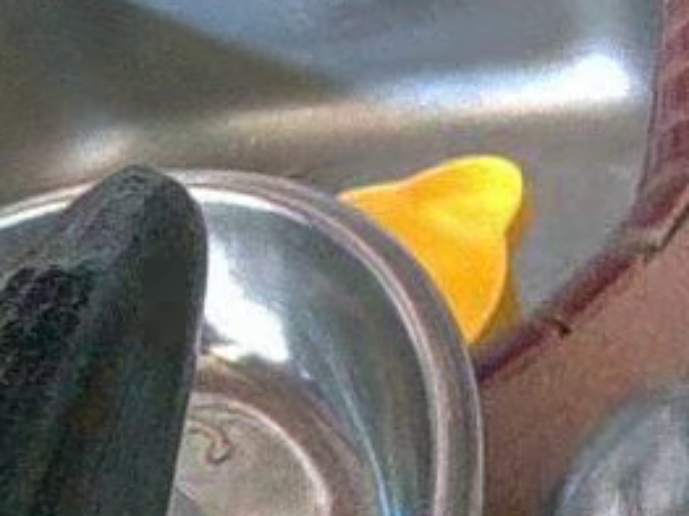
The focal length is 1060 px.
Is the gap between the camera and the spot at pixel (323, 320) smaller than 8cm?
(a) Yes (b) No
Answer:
(b)
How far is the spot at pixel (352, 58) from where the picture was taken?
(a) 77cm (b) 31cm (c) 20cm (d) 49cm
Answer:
(d)
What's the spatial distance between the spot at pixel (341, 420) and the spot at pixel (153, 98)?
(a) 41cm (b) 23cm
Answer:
(a)
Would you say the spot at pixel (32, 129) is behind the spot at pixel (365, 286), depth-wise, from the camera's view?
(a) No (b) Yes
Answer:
(b)
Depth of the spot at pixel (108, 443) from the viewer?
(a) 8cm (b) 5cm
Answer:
(a)
